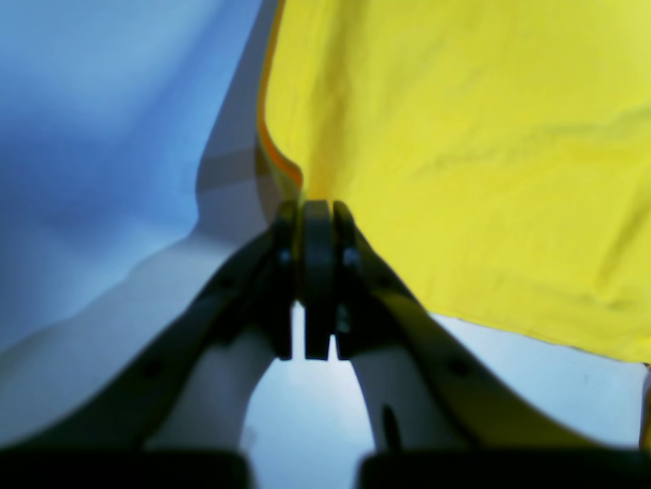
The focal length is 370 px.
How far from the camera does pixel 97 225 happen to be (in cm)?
14.8

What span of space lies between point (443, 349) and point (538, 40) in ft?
0.786

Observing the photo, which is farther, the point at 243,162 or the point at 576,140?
the point at 576,140

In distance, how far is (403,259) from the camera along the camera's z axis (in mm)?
209

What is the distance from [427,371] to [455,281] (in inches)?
6.81

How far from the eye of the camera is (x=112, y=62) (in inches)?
5.70

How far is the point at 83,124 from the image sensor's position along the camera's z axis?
0.143 metres

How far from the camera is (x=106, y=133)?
0.481ft

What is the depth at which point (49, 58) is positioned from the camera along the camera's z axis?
0.447ft

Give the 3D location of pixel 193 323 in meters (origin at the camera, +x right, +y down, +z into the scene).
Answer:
(-0.026, 0.016, 0.071)

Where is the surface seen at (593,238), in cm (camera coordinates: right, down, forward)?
(18.5, -0.4, 26.1)

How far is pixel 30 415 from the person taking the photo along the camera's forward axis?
0.465 feet

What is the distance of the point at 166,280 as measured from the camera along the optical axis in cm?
16.0

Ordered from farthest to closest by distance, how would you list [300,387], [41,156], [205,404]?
[300,387] > [41,156] > [205,404]

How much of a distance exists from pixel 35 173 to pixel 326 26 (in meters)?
0.142

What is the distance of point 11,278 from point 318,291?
12.7 centimetres

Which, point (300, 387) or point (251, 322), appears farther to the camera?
point (300, 387)

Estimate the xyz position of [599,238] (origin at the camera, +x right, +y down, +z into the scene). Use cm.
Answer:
(19.1, -0.4, 26.4)

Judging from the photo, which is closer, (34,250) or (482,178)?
(34,250)

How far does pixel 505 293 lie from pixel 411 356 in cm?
20.0

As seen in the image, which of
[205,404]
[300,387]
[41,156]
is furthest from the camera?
[300,387]

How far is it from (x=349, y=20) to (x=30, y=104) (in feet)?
0.471

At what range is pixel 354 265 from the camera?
0.298 feet
